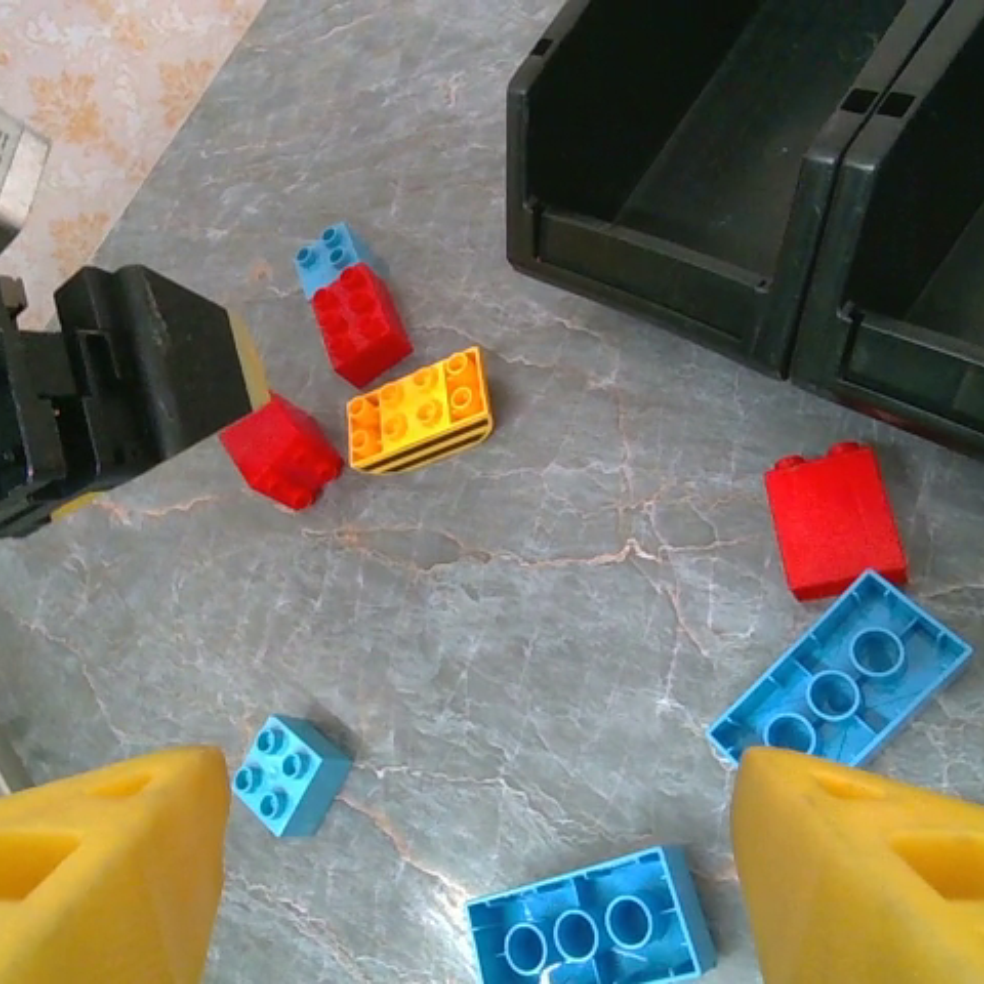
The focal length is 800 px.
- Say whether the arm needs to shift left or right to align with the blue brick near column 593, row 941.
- Right
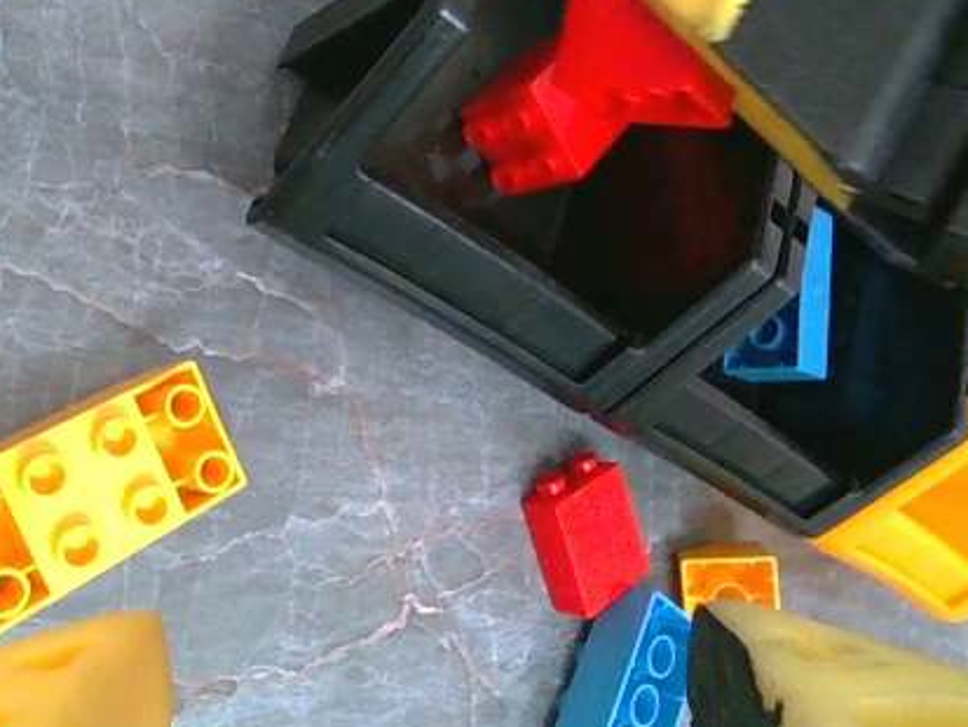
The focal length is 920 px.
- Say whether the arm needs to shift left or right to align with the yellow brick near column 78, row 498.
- Left
